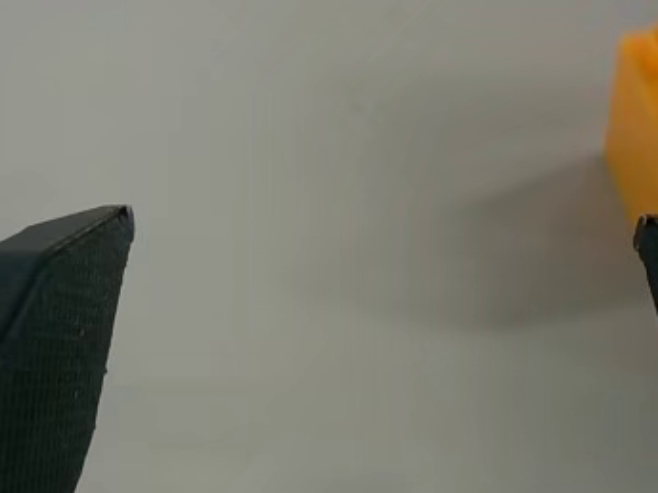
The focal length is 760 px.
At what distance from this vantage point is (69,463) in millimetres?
80

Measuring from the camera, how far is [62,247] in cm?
7.9

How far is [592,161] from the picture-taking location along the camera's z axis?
0.18 m

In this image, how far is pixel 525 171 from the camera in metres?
0.18

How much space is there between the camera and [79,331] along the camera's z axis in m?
0.08

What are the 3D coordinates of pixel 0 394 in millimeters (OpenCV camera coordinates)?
(-28, 13, 65)

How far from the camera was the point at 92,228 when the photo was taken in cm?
8.8

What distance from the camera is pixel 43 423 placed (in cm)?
7.3

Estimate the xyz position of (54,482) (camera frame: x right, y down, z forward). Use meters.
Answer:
(-0.027, 0.023, 0.076)

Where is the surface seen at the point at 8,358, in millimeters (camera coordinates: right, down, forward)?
(-28, 10, 66)

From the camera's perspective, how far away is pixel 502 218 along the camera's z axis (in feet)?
0.59

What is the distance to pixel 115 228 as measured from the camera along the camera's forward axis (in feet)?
0.32
